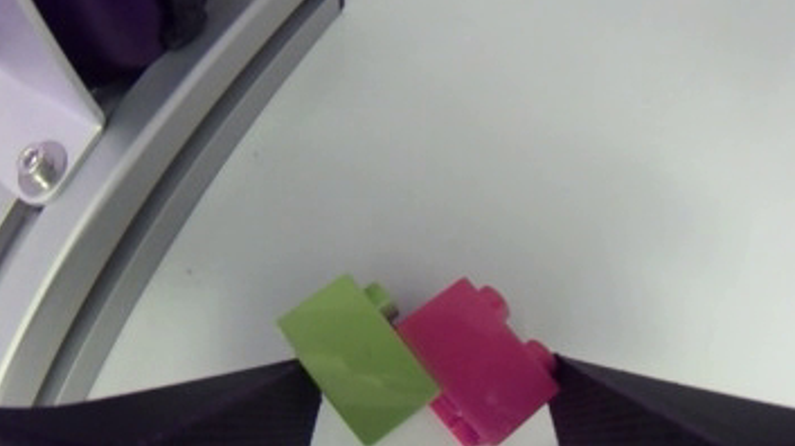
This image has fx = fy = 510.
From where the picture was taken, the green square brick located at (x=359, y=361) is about 110 millimeters away.
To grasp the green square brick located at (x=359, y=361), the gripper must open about 21 millimeters.
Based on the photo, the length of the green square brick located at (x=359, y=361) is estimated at 34 millimeters.
